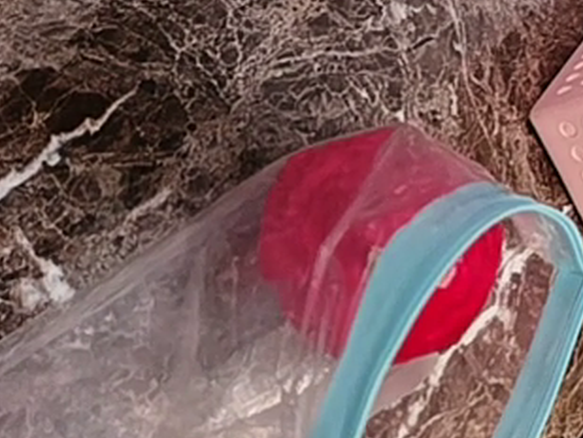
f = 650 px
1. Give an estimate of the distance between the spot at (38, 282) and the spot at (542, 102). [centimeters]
Best guess: 26.3 cm.
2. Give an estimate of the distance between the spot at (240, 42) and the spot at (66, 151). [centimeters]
Best guess: 8.0 cm.
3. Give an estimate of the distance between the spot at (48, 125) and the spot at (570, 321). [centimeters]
Best guess: 16.6 cm.
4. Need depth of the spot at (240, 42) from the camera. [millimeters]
The spot at (240, 42) sits about 237 mm away.
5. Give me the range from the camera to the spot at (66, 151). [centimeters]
It's roughly 19.6 cm from the lens.
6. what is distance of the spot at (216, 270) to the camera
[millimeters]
The spot at (216, 270) sits about 218 mm away.
